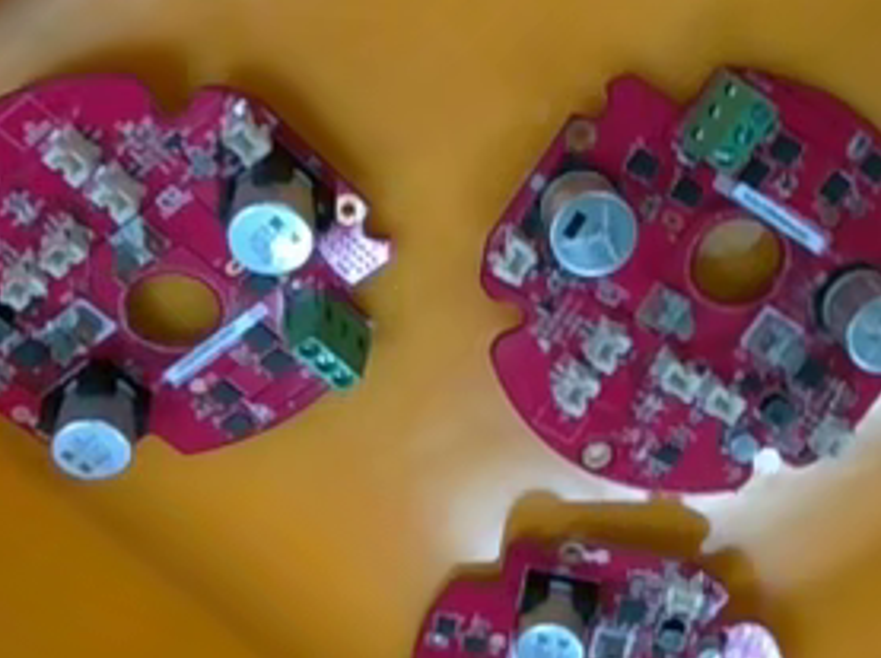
**Question:** Tell me the width of the green connector block at <726, 122> in the real world. Use mm. Just the number.
**Answer:** 14

**Question:** Estimate the camera's range to the green connector block at <726, 122>. Use mm. Just the number.
**Answer:** 228

